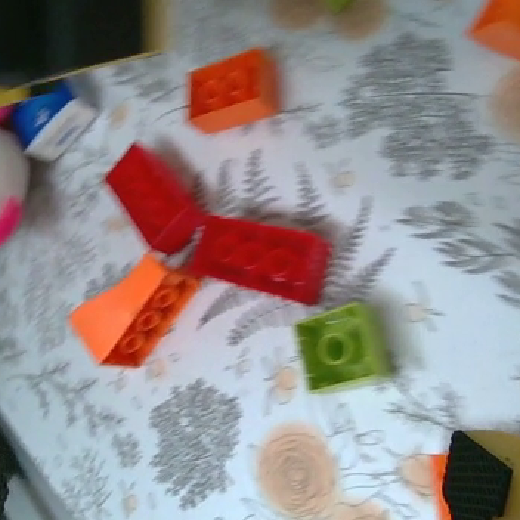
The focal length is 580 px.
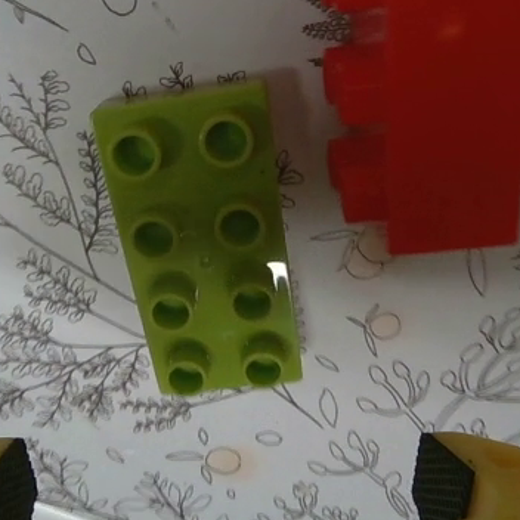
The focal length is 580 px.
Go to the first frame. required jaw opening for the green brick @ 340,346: 37 mm
